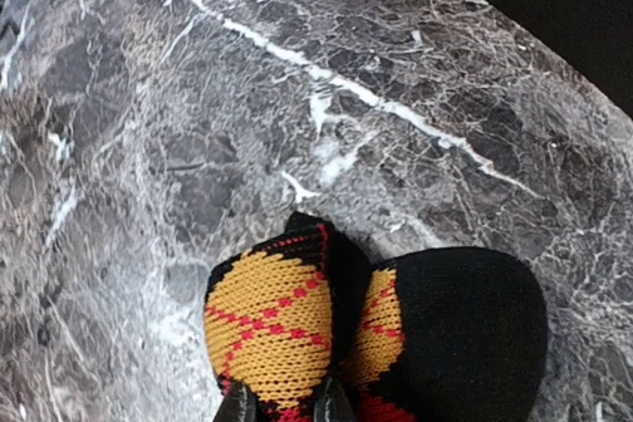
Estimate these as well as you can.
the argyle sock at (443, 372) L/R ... Right
